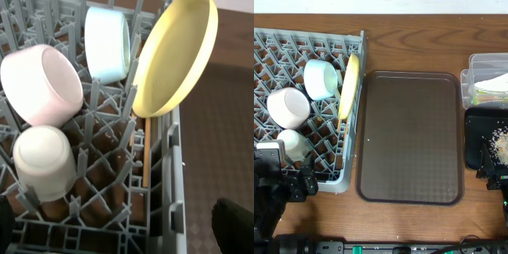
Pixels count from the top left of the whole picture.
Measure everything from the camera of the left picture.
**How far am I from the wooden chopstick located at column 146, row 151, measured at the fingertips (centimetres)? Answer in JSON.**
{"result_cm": 25.7}

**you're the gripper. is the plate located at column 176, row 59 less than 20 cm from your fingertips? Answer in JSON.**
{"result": false}

